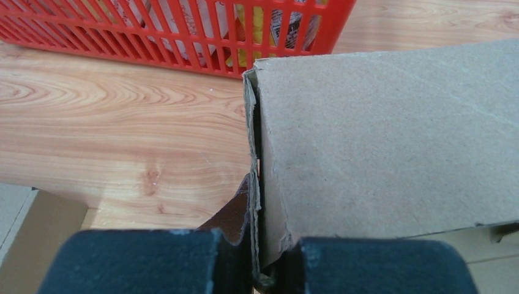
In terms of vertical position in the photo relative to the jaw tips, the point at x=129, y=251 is further down.
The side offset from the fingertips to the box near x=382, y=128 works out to 39 millimetres to the right.
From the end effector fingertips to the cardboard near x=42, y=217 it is 174 millimetres.
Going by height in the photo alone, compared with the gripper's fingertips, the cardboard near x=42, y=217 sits lower.
